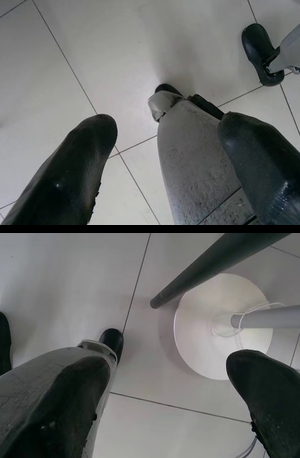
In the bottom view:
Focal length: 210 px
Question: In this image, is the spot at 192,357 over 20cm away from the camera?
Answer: yes

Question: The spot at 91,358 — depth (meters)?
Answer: Approximately 0.091m.

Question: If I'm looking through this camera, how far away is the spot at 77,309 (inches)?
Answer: The depth is 22.9in.

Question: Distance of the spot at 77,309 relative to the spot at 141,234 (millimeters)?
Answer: It comes to 281mm.

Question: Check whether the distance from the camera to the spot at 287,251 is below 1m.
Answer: yes

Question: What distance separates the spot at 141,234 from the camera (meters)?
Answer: Maybe 0.594m.

